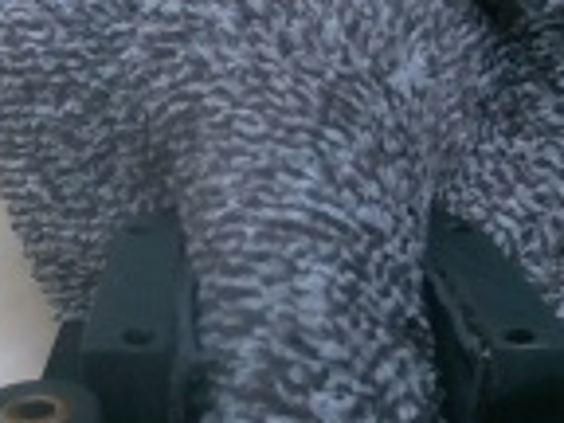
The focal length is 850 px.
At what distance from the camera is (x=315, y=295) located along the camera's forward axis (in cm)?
7.7

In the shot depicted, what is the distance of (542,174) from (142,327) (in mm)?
55

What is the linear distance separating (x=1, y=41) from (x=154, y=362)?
5.4 cm

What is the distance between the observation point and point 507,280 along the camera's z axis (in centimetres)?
8.3

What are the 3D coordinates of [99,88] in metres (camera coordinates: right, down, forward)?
(-0.022, -0.015, 0.101)

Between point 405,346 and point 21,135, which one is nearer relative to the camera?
point 405,346

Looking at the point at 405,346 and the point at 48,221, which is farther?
the point at 48,221

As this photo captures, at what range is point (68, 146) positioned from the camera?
104 millimetres

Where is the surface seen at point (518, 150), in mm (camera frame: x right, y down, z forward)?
(28, -7, 105)

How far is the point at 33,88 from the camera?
103mm

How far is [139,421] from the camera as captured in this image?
70mm

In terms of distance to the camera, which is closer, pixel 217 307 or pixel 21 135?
pixel 217 307

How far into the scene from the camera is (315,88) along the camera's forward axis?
89 mm

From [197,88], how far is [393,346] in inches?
1.36

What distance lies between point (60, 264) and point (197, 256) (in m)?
0.034

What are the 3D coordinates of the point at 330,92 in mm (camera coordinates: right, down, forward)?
(5, -12, 89)

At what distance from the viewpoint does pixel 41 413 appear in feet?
0.225

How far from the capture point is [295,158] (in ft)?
0.278

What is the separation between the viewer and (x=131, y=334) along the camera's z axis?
0.239ft
